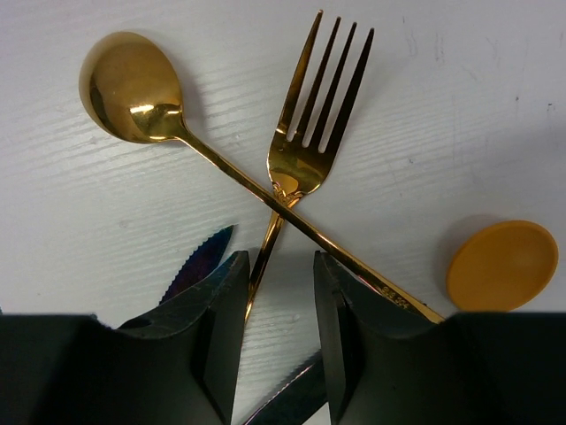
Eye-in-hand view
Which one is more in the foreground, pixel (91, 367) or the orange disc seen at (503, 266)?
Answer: Pixel (91, 367).
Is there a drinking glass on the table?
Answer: No, there isn't.
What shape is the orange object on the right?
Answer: Round, slightly oval
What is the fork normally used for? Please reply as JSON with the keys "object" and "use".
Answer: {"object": "fork", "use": "picking up and eating food"}
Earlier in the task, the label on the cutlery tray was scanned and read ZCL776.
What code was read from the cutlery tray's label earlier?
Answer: ZCL776
